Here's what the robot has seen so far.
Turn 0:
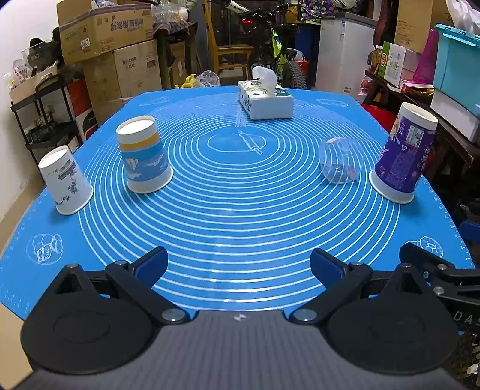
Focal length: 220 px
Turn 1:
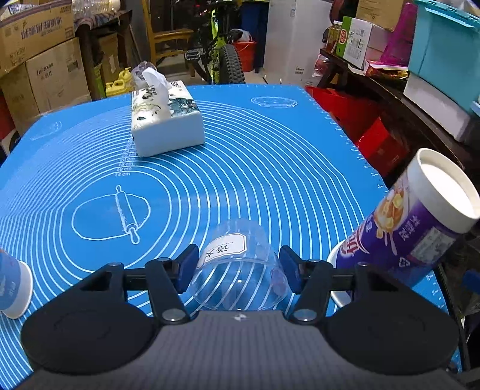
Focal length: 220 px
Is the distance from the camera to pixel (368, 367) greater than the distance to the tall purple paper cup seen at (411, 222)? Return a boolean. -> false
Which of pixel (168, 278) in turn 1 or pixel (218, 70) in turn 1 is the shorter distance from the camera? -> pixel (168, 278) in turn 1
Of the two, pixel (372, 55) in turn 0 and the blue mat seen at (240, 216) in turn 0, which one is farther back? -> pixel (372, 55) in turn 0
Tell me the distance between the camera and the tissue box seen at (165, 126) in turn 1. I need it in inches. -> 9.5 inches
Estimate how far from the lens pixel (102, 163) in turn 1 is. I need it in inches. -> 10.0 inches
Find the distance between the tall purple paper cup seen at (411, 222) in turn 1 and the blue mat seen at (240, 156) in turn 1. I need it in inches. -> 8.2 inches
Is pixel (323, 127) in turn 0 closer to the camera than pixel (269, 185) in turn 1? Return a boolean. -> false
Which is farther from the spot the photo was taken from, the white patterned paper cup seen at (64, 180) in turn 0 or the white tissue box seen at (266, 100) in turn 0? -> the white tissue box
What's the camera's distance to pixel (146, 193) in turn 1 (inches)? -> 8.7 inches
